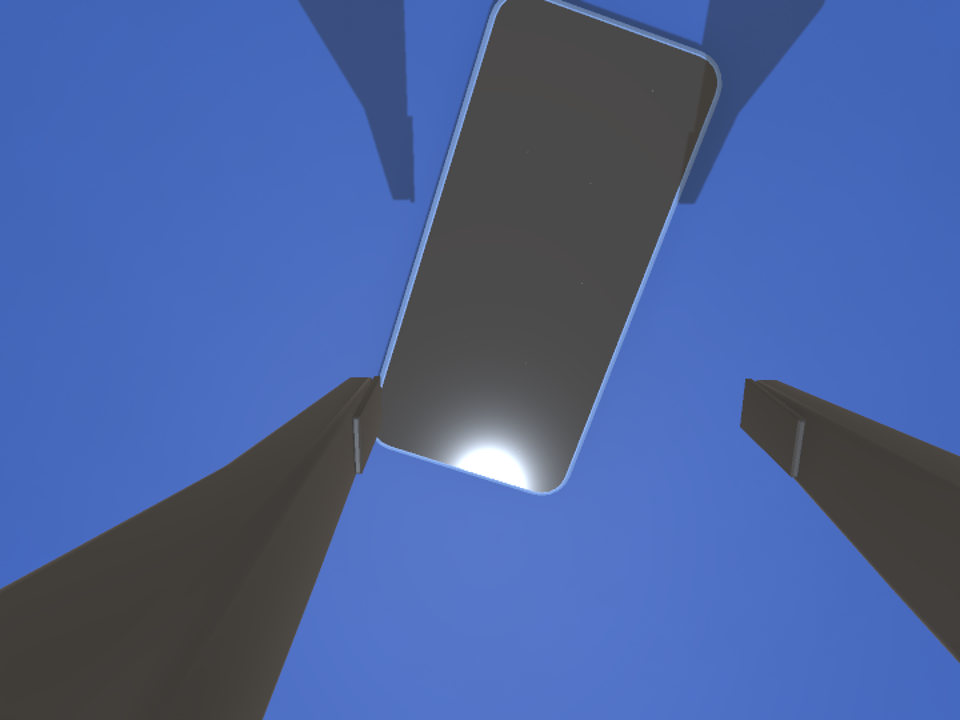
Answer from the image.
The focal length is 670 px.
The gripper tips — how far from the phone at (x=540, y=240)? Give it in meters. Leave out the unit. -> 0.087
Does the TCP fall short of pixel (x=475, y=376) after 0.2 m along its heading? -> no
aligned with pixel (x=475, y=376) within 0.04 m? -> yes
Going 0.1 m along the direction the fingers point: short of pixel (x=872, y=631) still? -> no
Is pixel (x=907, y=408) beyond where the jaws end up after a 0.14 m advance along their pointing direction? -> no
How far left/right must the TCP travel to sit in line with pixel (x=872, y=631)? Give it in meters. Leave out the unit. Positive means right. -> 0.138
Where's pixel (x=907, y=408) relative to the claw, left or right? -> right
